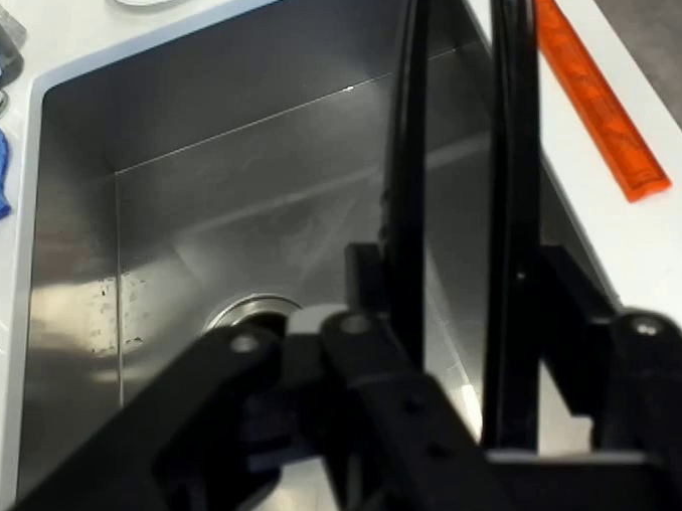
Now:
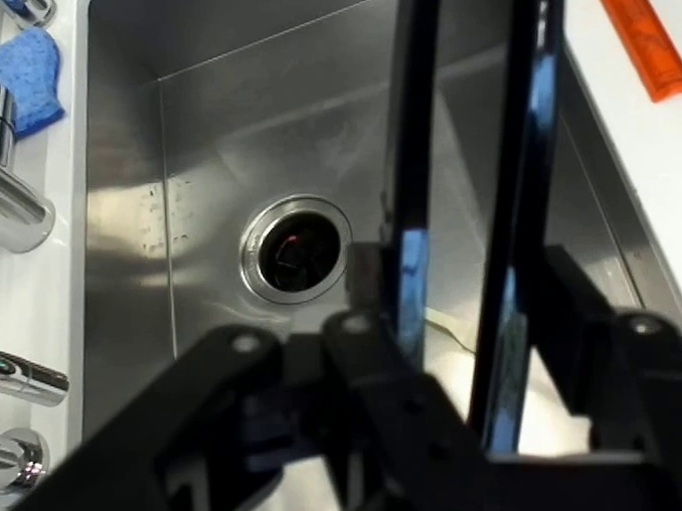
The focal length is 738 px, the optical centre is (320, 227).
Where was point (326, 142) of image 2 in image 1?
[289, 238]
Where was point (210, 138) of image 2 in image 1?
[168, 232]
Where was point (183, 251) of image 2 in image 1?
[136, 351]
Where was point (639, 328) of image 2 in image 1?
on the gripper
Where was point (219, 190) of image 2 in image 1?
[176, 288]
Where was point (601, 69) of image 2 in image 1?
[573, 168]
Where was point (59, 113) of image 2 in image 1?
[5, 209]
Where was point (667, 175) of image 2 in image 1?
[649, 279]
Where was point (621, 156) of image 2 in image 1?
[599, 258]
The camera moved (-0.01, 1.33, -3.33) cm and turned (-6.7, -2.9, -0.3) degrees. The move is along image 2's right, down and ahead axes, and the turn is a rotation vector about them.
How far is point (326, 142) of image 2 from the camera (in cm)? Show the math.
In image 1: (289, 238)
Lens distortion: small
Corrected for the turn = (289, 238) rotated by (6.7, 2.9, 0.3) degrees = (327, 151)
Disparity in y = 151 - 142 = 9 px, too small to triangulate
Estimated depth ≈ 79.5 cm
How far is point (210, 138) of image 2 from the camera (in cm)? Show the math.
In image 1: (168, 232)
Lens distortion: small
Corrected for the turn = (168, 232) rotated by (6.7, 2.9, 0.3) degrees = (206, 145)
Disparity in y = 145 - 138 = 7 px, too small to triangulate
Estimated depth ≈ 85.1 cm
